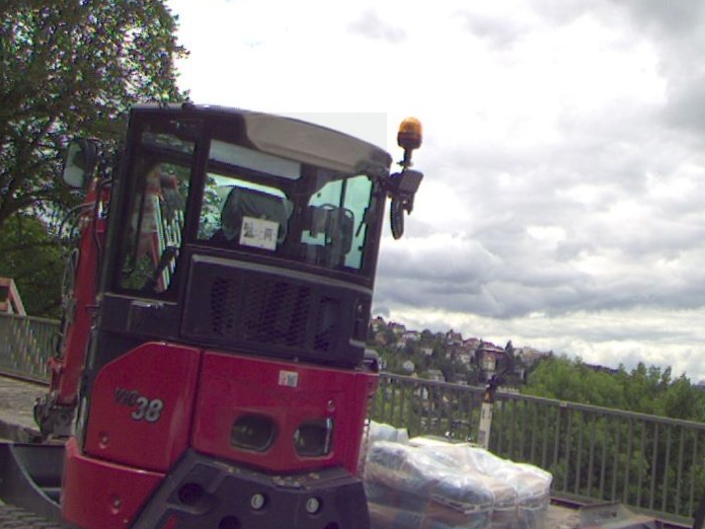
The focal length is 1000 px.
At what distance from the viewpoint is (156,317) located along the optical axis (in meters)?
4.55

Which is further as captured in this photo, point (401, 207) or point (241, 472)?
point (401, 207)

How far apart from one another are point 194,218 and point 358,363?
99cm

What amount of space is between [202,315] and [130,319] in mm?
405

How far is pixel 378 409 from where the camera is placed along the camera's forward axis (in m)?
5.15

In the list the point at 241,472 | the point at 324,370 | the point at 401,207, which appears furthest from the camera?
the point at 401,207

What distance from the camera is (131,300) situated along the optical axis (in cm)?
471

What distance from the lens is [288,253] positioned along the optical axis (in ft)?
15.3

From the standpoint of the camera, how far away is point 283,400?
4507 mm

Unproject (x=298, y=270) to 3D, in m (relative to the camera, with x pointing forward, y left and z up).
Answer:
(4.57, 0.24, -0.03)

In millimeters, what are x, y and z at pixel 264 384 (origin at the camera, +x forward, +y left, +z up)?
(4497, 386, -522)

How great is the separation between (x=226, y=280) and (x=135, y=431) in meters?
0.76

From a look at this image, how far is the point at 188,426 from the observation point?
4.44 m

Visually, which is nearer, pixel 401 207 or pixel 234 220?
pixel 234 220

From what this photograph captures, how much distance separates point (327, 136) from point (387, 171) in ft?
1.24

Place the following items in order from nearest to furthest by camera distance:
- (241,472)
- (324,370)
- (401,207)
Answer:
(241,472) → (324,370) → (401,207)

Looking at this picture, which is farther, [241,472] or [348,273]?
[348,273]

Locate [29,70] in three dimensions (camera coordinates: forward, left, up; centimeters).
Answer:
(2361, 718, 414)

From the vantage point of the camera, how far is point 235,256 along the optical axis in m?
4.49

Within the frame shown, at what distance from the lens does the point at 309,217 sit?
5.70 m

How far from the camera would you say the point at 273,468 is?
4466 mm

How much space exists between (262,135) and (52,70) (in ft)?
80.1

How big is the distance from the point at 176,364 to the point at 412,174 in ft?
4.61
